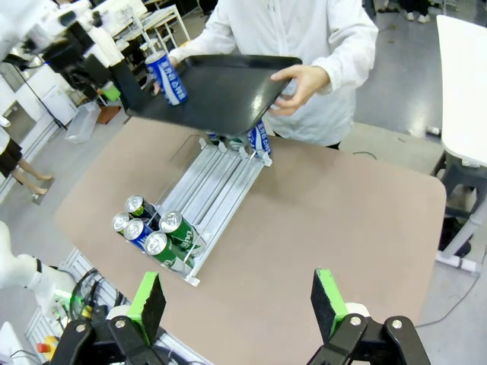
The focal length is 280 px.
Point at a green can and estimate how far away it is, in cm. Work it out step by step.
Pixel: (173, 223)
Edges: (174, 241), (190, 225)
Apparent span = sqrt((190 - 174)^2 + (241 - 225)^2) = 23 px
Actual span: about 4.8 cm
Depth = focal length * actual span / apparent span = 280 * 4.8 / 23 = 58.4 cm
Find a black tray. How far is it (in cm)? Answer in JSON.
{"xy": [232, 90], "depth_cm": 58.5}
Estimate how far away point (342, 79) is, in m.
0.517
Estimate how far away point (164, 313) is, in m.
0.578
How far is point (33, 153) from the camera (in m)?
3.399
